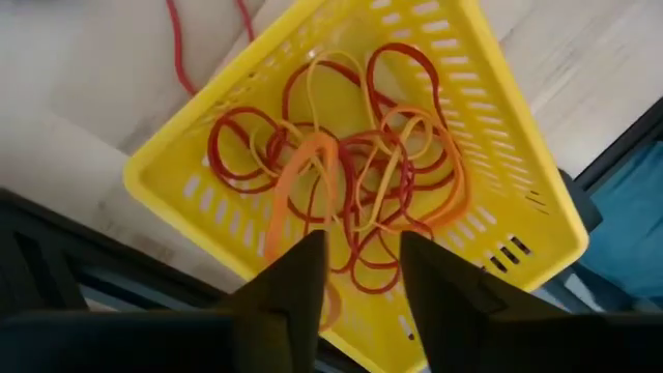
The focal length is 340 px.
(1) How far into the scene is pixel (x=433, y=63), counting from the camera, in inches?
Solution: I'd say 5 in.
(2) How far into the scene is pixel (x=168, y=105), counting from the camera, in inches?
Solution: I'd say 6 in.
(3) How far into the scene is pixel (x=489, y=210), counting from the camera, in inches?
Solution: I'd say 7 in.
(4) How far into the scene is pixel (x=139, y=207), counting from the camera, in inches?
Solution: I'd say 6 in.
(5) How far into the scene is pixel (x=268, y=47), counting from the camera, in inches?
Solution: I'd say 4 in.
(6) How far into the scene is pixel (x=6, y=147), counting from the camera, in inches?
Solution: I'd say 5 in.
